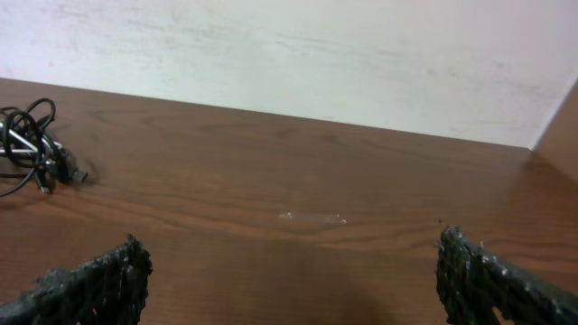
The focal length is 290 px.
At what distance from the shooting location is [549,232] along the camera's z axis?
396 mm

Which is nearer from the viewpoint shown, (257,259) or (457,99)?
(257,259)

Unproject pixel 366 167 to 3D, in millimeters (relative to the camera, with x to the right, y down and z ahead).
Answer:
(130, 10, 478)

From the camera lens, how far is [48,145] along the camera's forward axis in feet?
1.139

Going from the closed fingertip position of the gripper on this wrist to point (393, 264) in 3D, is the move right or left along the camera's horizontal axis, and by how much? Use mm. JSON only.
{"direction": "right", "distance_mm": 114}

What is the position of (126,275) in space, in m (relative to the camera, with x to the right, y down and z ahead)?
(-0.045, 0.032, 0.082)

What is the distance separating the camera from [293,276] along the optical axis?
0.927 feet

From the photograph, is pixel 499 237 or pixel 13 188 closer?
pixel 13 188

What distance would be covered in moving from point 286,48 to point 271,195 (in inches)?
11.94

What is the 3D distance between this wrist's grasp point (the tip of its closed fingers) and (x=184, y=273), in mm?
212

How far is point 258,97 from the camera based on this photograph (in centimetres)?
59.4

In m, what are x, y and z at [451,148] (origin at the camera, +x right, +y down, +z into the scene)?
(0.331, -0.026, 0.585)

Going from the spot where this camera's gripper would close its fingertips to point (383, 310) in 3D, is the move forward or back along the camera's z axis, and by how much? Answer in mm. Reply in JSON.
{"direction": "forward", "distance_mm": 170}

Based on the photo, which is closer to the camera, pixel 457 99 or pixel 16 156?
pixel 16 156

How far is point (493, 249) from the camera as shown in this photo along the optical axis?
351 mm

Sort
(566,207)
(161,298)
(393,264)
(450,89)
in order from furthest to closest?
(450,89), (566,207), (393,264), (161,298)

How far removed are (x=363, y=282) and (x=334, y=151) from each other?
10.25 inches

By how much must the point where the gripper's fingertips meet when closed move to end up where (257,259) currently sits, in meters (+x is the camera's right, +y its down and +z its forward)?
(-0.028, 0.064, 0.200)

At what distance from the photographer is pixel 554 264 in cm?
34.5

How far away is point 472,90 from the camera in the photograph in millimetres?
584

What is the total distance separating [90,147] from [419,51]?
0.581 meters

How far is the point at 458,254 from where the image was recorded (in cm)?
8.5

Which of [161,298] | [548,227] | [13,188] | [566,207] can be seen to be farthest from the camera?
[566,207]

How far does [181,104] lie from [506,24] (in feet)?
2.052

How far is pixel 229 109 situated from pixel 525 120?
2.042 ft

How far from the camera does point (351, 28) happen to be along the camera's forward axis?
1.730 ft

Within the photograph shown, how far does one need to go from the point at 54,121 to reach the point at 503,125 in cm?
85.8
